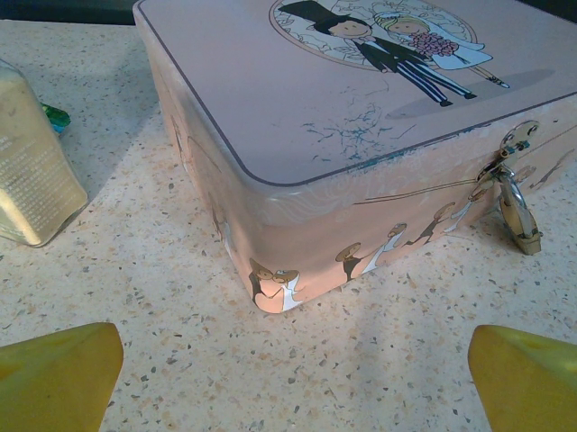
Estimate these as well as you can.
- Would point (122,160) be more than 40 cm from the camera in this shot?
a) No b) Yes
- a
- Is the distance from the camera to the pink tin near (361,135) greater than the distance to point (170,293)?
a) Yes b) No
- b
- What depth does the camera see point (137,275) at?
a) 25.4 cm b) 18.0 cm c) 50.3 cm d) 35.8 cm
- b
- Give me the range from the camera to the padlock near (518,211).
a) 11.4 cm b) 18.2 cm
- b
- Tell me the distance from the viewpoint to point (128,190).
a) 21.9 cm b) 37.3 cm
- a
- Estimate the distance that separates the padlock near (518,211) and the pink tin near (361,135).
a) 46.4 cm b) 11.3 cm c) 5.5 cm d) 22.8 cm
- b
